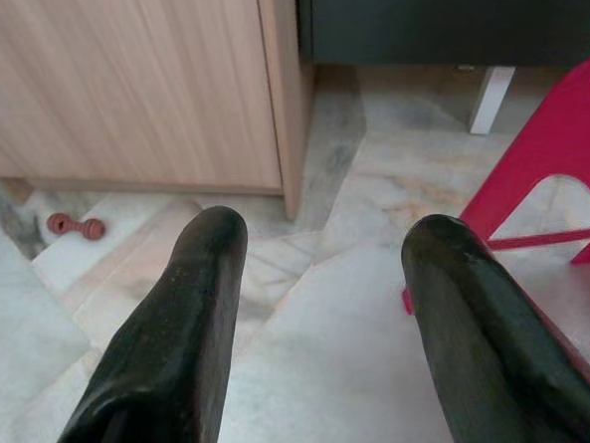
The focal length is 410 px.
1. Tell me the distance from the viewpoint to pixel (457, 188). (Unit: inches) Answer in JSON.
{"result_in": 30}
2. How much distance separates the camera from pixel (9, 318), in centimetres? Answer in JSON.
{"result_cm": 66}
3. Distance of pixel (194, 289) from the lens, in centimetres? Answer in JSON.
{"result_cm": 7}
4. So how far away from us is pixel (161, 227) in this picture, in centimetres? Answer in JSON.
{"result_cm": 75}
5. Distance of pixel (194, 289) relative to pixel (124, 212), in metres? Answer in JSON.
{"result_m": 0.78}
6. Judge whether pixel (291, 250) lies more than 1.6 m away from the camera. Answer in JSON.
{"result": false}
